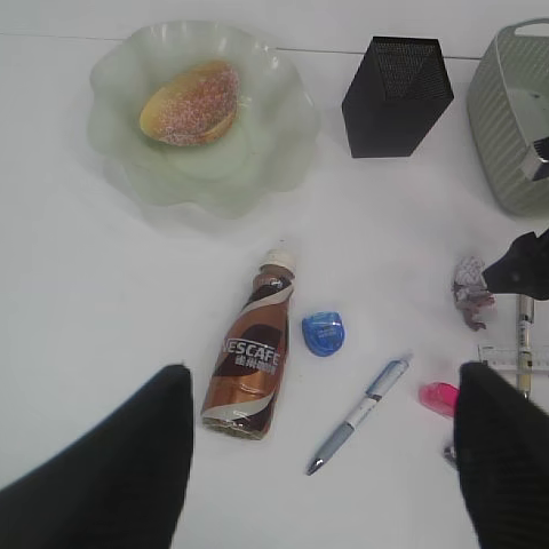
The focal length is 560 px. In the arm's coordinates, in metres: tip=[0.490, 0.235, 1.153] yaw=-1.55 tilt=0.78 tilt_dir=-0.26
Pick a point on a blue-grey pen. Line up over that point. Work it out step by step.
Blue-grey pen: at (395, 368)
Going straight down, the gripper lands at: (196, 459)
Gap right in the picture ≈ 0.178 m
Gap up in the picture ≈ 0.082 m
Picture right, in the arm's axes = (cos(yaw), sin(yaw)) = (cos(-1.55), sin(-1.55)) = (0.021, -1.000)
Picture up, in the arm's axes = (-sin(yaw), cos(yaw)) = (1.000, 0.021)
Move = gap right × picture right + gap up × picture up = 0.178 × (0.021, -1.000) + 0.082 × (1.000, 0.021) = (0.086, -0.176) m
New position = tip + move = (0.490, 0.235) + (0.086, -0.176) = (0.576, 0.059) m
Distance to move = √(0.086² + (-0.176)²) = 0.196 m
Lined up to begin with (within 0.02 m)? 0.196 ≥ 0.02, so no
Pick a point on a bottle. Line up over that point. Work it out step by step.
Bottle: at (244, 386)
Going straight down, the gripper lands at: (196, 459)
Gap right in the picture ≈ 0.028 m
Gap up in the picture ≈ 0.052 m
Picture right, in the arm's axes = (cos(yaw), sin(yaw)) = (cos(-1.55), sin(-1.55)) = (0.021, -1.000)
Picture up, in the arm's axes = (-sin(yaw), cos(yaw)) = (1.000, 0.021)
Move = gap right × picture right + gap up × picture up = 0.028 × (0.021, -1.000) + 0.052 × (1.000, 0.021) = (0.053, -0.027) m
New position = tip + move = (0.490, 0.235) + (0.053, -0.027) = (0.543, 0.208) m
Distance to move = √(0.053² + (-0.027)²) = 0.059 m
Lined up to begin with (within 0.02 m)? 0.059 ≥ 0.02, so no
